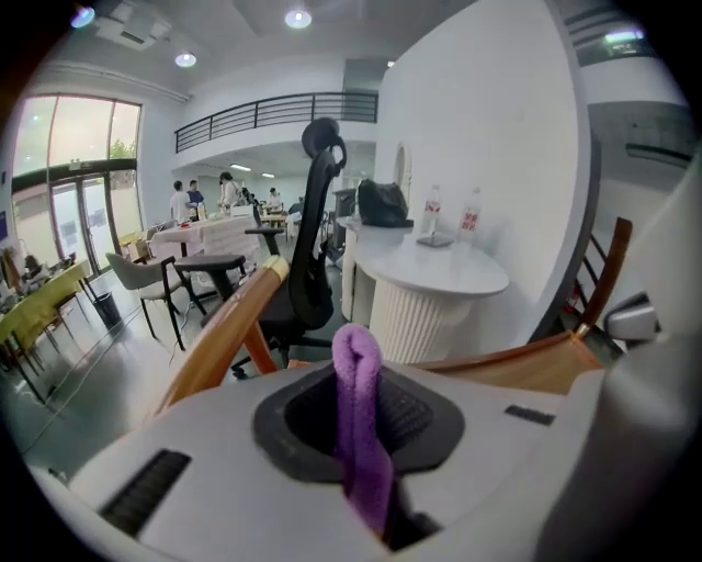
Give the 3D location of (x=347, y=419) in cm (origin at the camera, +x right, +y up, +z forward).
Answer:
(-0.3, -8.4, 8.2)

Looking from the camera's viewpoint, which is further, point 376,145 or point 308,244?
point 376,145

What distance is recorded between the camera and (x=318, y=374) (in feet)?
0.266

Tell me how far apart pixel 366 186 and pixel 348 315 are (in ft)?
2.966

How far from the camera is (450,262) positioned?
1.213ft

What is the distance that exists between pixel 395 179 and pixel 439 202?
1426mm

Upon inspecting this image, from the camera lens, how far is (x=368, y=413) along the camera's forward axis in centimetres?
8.2

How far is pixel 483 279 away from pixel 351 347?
0.343m

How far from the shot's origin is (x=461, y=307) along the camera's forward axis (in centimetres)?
33.7

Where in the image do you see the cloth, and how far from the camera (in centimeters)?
[361, 423], 8.1 centimeters

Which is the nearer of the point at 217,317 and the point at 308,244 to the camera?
the point at 217,317

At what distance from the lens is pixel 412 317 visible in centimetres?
36.3

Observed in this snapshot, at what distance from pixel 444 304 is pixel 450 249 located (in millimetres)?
255

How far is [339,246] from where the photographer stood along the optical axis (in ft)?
8.683

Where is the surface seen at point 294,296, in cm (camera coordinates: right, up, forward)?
(-20.1, -5.7, 55.4)

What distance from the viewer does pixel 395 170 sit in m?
1.725

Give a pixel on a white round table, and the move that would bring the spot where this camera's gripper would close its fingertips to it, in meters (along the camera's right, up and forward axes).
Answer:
[433, 265], offset (0.174, 0.088, 0.239)

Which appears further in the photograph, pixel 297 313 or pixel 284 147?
pixel 284 147

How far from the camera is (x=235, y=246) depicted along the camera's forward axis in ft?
4.001
